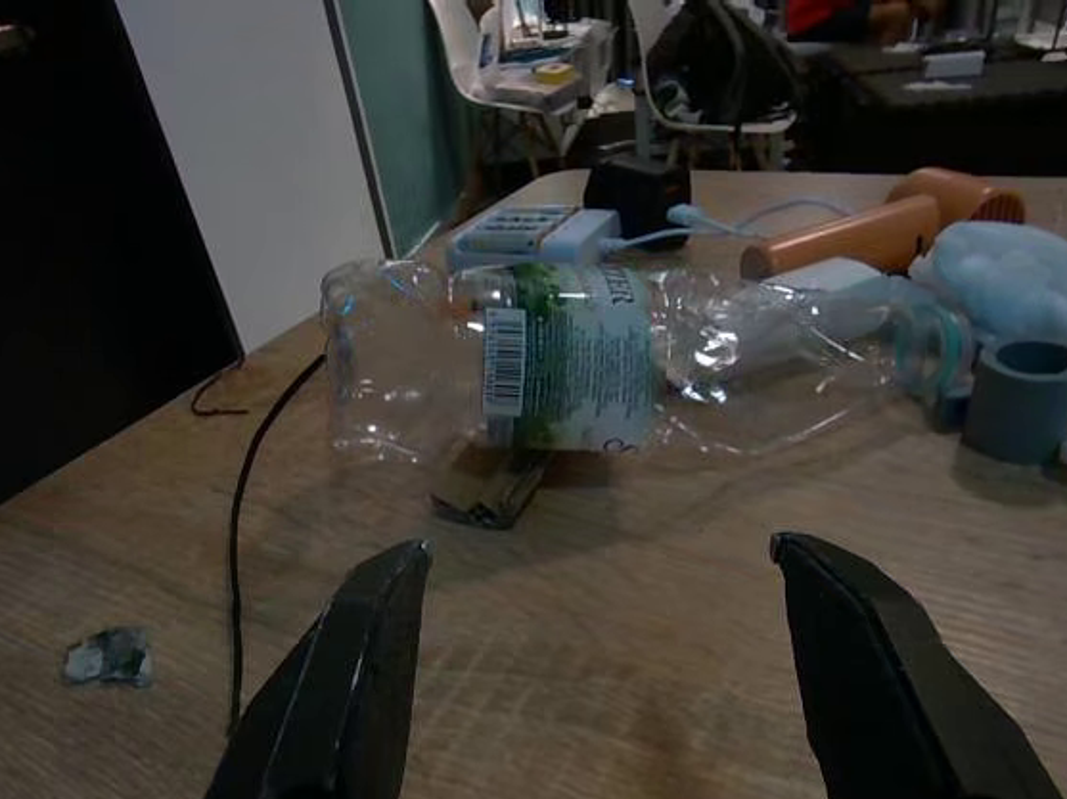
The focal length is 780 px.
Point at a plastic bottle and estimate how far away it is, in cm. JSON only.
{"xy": [610, 359], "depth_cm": 22.3}
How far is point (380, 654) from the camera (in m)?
0.083
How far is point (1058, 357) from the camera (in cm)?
23.3
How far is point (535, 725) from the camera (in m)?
0.173
